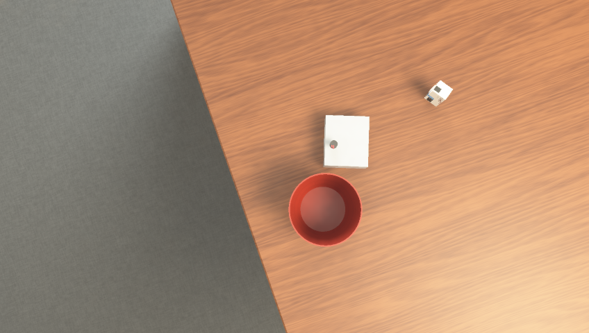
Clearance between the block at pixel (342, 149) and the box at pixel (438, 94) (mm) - 82 mm
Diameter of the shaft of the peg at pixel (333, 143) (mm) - 10 mm
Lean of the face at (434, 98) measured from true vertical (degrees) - 0°
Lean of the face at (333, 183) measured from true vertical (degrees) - 13°
